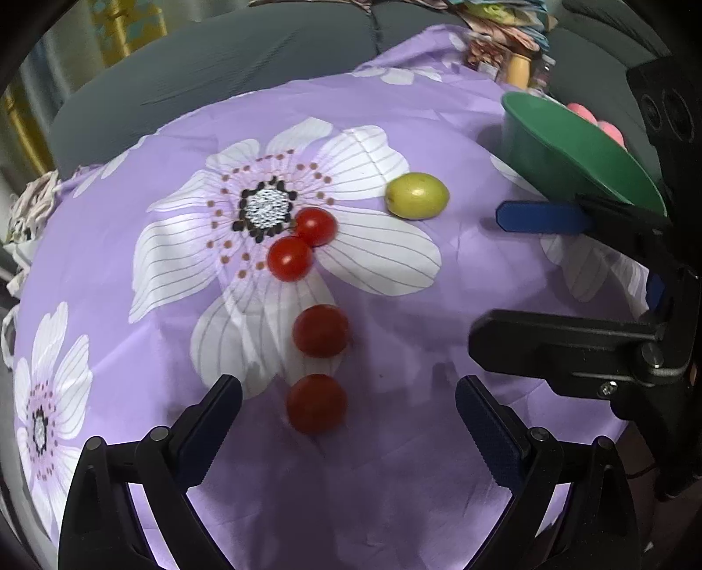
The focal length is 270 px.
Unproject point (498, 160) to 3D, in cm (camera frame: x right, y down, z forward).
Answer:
(12.7, -12.0, 18.3)

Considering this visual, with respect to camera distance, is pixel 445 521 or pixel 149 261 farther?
pixel 149 261

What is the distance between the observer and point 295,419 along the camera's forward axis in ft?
0.360

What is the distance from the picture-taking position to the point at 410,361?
139 mm

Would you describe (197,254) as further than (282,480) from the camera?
Yes

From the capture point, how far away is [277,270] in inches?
5.99

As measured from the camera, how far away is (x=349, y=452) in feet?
0.379

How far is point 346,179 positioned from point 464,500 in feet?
0.716

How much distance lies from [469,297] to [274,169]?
0.550ft

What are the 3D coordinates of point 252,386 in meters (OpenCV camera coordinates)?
(-0.050, 0.044, 0.128)

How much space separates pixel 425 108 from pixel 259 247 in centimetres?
28.9

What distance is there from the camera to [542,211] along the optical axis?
11.6 cm

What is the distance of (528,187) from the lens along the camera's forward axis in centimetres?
16.6

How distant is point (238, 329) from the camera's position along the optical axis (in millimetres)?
145

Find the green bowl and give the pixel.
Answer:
[566, 154]

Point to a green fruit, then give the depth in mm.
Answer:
(417, 195), 168 mm

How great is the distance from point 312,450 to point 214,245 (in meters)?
0.144

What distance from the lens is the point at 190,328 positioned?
0.428ft

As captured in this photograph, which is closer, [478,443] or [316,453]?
[478,443]
